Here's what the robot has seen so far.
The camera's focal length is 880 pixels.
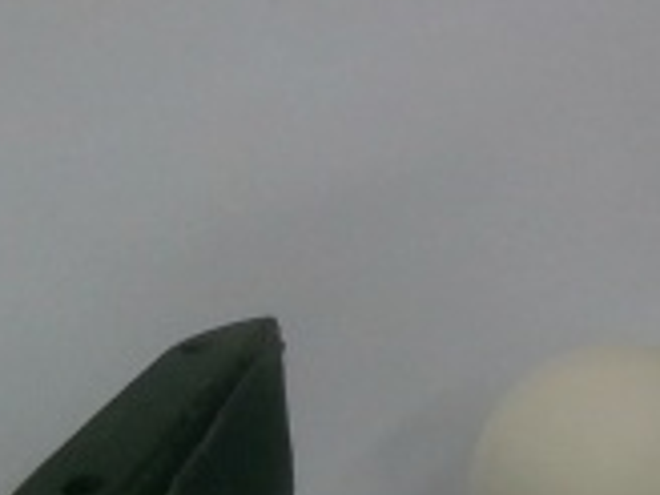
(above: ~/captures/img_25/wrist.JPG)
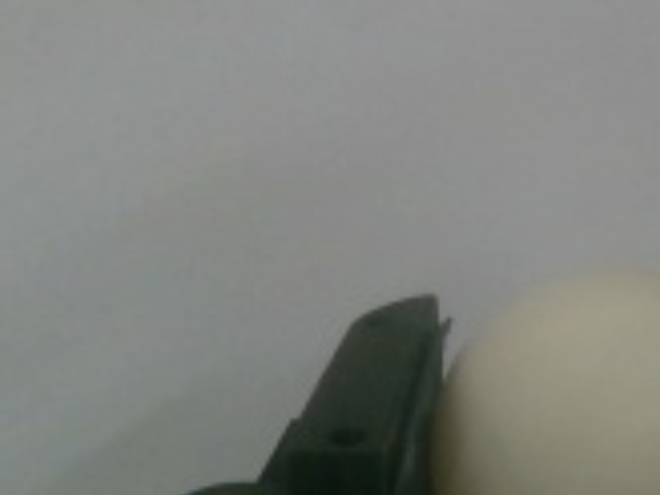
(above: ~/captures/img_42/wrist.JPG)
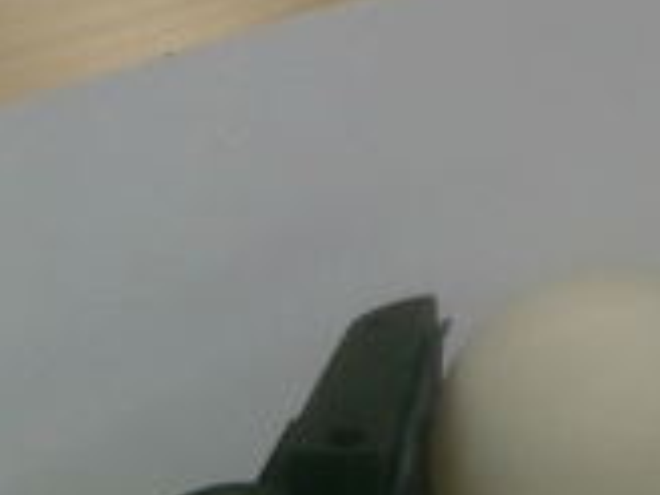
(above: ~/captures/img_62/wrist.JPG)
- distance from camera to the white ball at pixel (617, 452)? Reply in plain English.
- I'd say 7.3 cm.
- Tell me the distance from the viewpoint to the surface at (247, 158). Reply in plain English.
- 27.5 cm, roughly.
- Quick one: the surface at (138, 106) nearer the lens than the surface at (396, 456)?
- No
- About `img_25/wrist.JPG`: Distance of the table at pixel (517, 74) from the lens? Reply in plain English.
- Its depth is about 20.6 cm.
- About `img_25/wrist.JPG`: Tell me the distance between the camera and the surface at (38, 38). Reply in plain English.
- It's roughly 22.2 cm from the lens.
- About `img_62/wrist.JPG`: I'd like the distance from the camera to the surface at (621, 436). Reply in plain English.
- Looks like 7.3 cm.
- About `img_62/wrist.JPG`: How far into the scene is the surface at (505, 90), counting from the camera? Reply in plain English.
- Around 29.5 cm.
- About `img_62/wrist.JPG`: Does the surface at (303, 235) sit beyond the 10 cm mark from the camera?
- Yes
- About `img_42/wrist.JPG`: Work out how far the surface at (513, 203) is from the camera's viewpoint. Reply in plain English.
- Around 18.2 cm.
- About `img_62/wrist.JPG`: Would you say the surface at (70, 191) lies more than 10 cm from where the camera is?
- Yes
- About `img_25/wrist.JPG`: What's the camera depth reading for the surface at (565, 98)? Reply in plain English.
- I'd estimate 19.9 cm.
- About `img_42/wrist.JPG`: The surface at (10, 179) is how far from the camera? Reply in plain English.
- The depth is 18.7 cm.
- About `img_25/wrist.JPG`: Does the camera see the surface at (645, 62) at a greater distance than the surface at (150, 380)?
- Yes
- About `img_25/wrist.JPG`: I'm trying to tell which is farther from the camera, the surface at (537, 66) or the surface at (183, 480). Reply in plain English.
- Farther: the surface at (537, 66)
